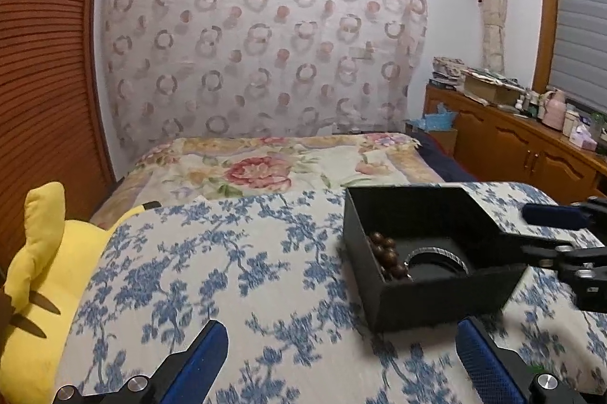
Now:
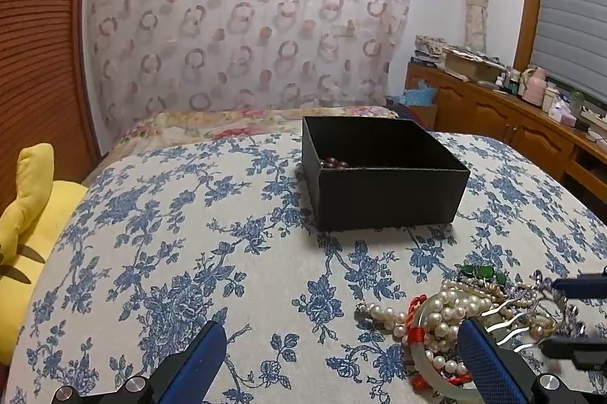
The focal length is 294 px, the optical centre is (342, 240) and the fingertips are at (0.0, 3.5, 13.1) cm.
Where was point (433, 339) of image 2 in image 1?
out of view
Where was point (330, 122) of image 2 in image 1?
[377, 194]
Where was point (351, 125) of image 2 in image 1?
[398, 196]
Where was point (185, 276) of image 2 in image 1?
[231, 391]
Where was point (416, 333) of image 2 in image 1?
out of view
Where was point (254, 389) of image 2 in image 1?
out of view
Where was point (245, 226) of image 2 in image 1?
[290, 327]
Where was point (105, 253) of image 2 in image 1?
[132, 348]
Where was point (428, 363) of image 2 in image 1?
out of view
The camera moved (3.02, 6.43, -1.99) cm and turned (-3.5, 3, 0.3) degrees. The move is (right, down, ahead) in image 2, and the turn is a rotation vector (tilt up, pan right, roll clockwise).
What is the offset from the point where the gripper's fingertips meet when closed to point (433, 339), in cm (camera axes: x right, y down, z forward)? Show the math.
Match in image 1: out of view, so can't triangulate
Depth by eye: about 15.2 cm
Right of the camera: about 5.1 cm
Down from the camera: about 5.6 cm
From the fingertips = (right, down, depth) - fingertips = (5.1, 5.6, 15.2) - (0.0, 3.5, 13.1) = (5.1, 2.1, 2.1) cm
Is that point where the fingertips would close? no
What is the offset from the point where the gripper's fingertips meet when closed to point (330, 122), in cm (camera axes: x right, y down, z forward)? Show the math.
Match in image 1: (377, 194)
Lens distortion: too large to triangulate
Depth by eye: about 29.7 cm
Right of the camera: about -1.2 cm
Down from the camera: about -12.7 cm
From the fingertips = (right, down, depth) - fingertips = (-1.2, -12.7, 29.7) - (0.0, 3.5, 13.1) = (-1.2, -16.2, 16.6) cm
Is that point where the fingertips would close? no
